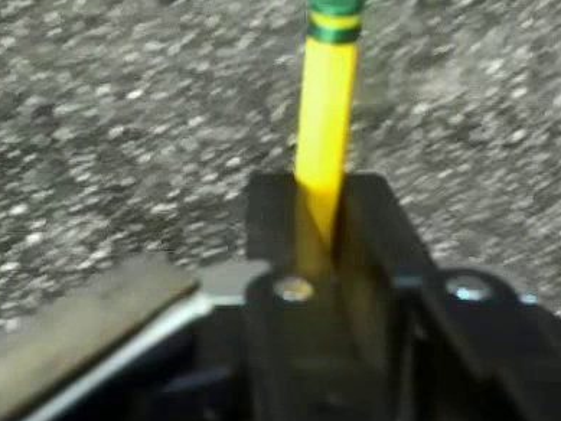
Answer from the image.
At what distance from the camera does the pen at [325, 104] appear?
roughly 15.4 cm

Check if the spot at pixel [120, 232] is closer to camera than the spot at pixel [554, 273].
yep

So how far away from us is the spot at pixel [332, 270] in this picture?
roughly 14.1 cm

